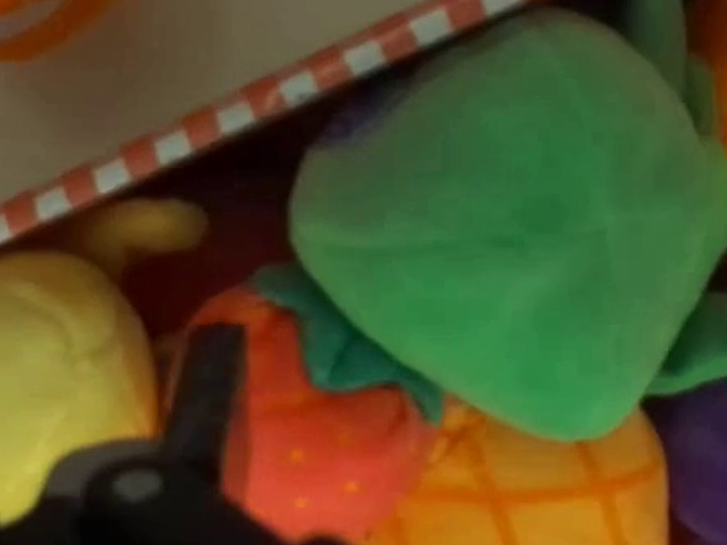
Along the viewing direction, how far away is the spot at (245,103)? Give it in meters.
0.17
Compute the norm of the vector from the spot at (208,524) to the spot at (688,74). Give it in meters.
0.15
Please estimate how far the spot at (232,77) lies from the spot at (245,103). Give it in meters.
0.11
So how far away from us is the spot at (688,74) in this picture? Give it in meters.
0.22
